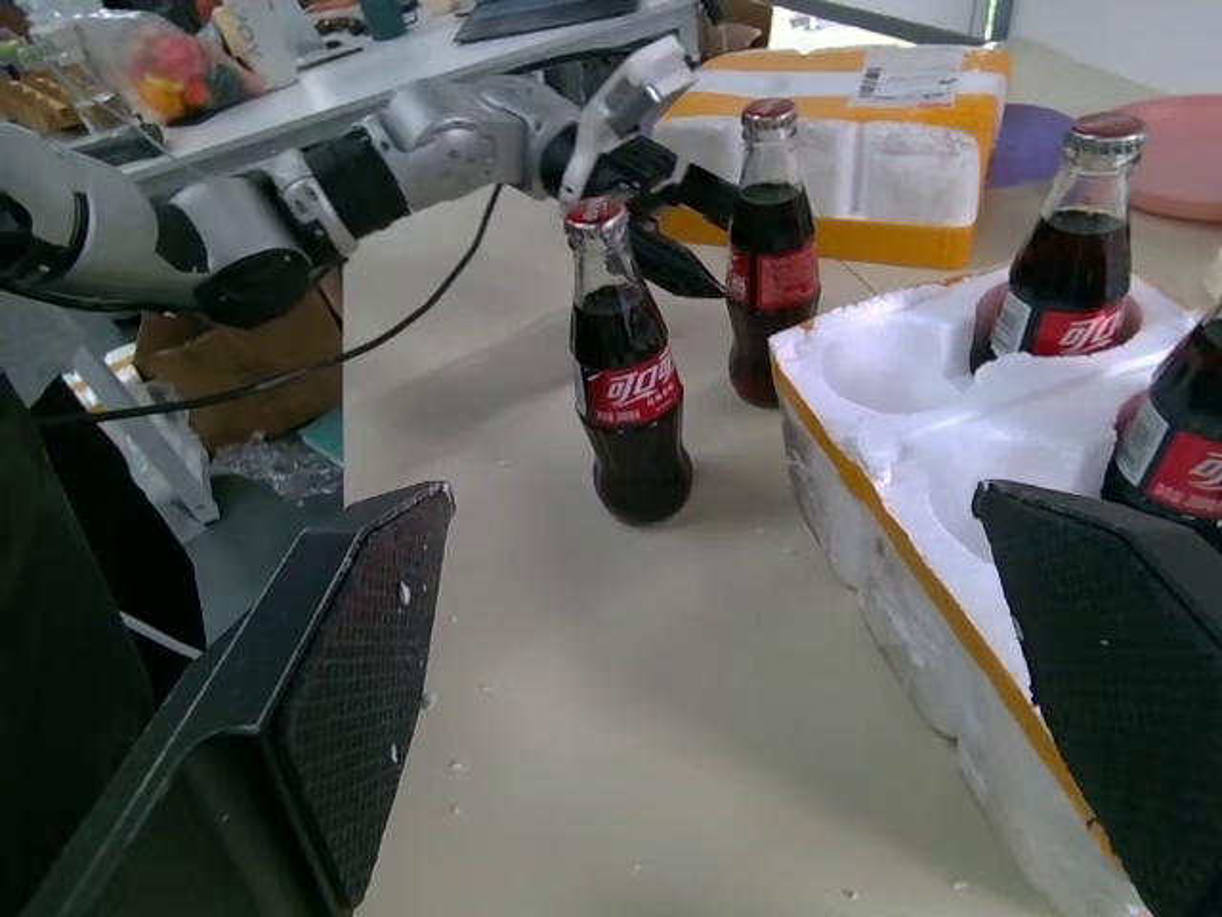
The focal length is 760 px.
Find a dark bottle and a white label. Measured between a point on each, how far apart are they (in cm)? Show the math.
Dark bottle: at (1066, 297), depth: about 31.7 cm
White label: at (1142, 438), depth: about 27.6 cm
Difference in the image plane: about 6.1 cm
Depth difference = 31.7 - 27.6 = 4.1 cm
Straight-line distance = sqrt(difference in the image plane^2 + depth difference^2) = sqrt(6.1^2 + 4.1^2) = 7.3 cm
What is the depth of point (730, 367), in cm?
47.8
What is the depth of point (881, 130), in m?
0.511
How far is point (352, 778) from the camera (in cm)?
6.7
